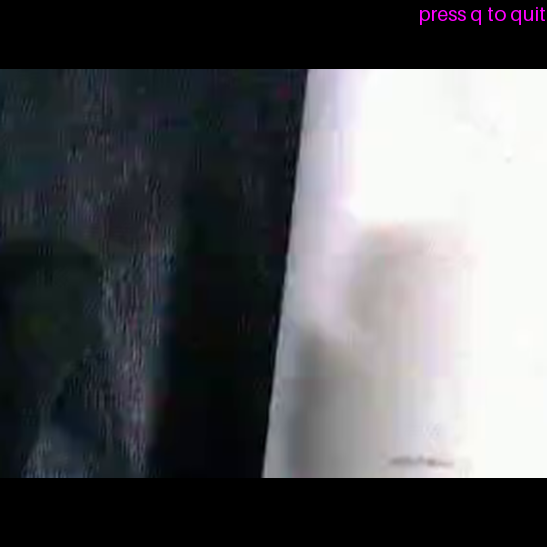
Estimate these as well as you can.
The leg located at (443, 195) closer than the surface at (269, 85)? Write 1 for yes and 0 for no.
1

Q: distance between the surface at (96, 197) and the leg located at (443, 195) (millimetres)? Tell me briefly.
Somewhere around 81 millimetres.

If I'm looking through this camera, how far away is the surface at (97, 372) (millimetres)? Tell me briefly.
It's roughly 140 millimetres from the lens.

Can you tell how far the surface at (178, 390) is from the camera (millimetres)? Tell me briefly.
140 millimetres.

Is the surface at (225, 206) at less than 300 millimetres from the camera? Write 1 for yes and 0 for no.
1

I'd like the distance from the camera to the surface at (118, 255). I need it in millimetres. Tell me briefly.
Looks like 143 millimetres.

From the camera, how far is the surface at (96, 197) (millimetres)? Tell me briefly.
Maybe 145 millimetres.

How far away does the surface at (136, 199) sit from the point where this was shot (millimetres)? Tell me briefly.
That's 145 millimetres.

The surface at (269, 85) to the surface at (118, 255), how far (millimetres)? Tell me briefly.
About 45 millimetres, straight-line.

